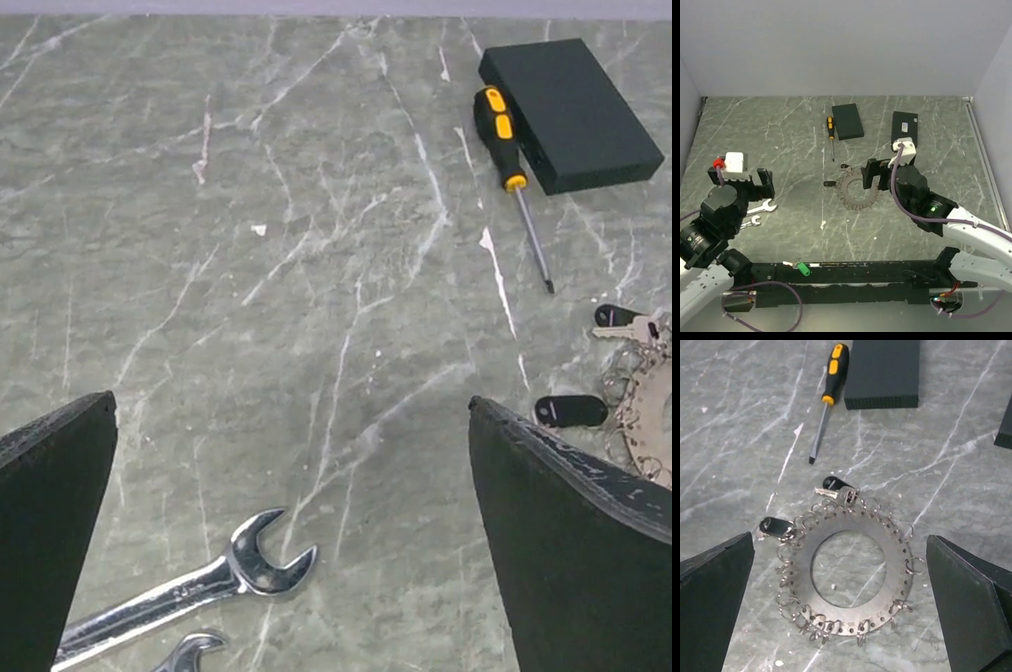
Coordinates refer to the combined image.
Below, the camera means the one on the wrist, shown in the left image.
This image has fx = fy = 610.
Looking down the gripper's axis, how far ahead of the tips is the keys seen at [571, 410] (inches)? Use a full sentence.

Moving straight along its axis, the tool tip reaches the level of the keys seen at [571, 410] after 5.6 in.

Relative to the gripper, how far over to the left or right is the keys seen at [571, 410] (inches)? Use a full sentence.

Measured left/right from the fingertips, the keys seen at [571, 410] sit 7.0 in to the right.

